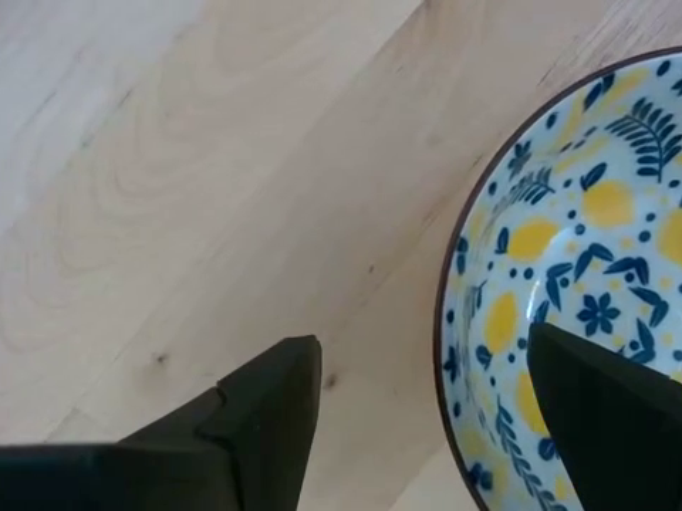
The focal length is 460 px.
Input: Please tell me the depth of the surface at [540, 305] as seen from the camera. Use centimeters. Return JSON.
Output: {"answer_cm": 12.8}
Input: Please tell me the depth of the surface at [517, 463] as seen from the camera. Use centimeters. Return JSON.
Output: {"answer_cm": 11.2}
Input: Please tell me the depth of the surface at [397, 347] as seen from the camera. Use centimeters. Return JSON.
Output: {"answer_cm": 14.6}
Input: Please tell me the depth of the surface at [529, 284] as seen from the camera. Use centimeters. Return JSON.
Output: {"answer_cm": 12.7}
